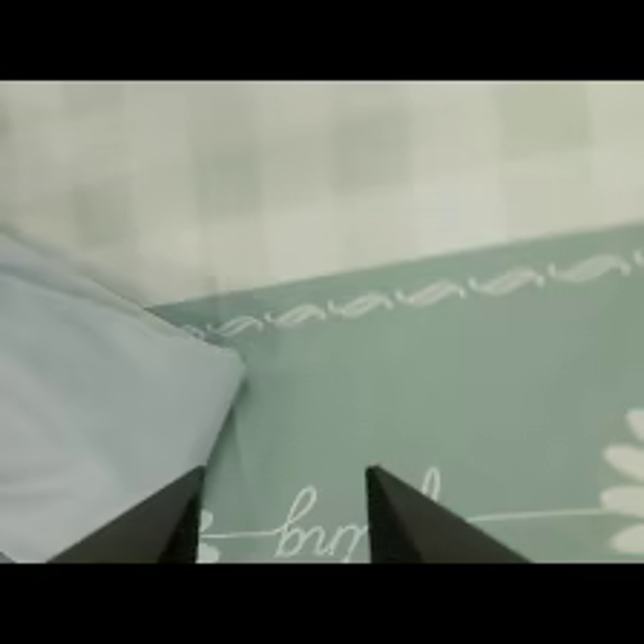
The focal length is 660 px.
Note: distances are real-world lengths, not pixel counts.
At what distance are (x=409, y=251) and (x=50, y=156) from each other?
0.230 m

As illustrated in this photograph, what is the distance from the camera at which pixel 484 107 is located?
0.321 metres

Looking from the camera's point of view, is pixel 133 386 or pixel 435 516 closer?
pixel 435 516

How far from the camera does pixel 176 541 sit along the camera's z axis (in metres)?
0.159

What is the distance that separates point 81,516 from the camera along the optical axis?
39.4cm

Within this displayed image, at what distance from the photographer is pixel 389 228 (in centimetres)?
33.8

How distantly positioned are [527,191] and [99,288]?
0.793 feet

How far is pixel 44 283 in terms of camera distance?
1.309 ft

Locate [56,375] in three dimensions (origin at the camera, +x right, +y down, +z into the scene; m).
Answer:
(-0.135, 0.010, 0.397)

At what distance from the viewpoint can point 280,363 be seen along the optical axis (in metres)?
0.360

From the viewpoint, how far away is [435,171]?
1.080 feet

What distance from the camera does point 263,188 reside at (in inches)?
14.21

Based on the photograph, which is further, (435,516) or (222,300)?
(222,300)

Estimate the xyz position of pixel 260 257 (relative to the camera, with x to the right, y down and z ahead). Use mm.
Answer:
(-11, -55, 363)

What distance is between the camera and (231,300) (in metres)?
0.370

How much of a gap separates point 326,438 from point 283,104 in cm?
18.1

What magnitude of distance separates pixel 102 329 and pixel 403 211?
18.4cm

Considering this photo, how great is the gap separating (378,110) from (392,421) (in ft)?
0.523

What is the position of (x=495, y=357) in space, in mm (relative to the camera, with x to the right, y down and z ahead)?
(105, 0, 320)

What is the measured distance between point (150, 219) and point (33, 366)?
0.115 m

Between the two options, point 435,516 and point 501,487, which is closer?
point 435,516
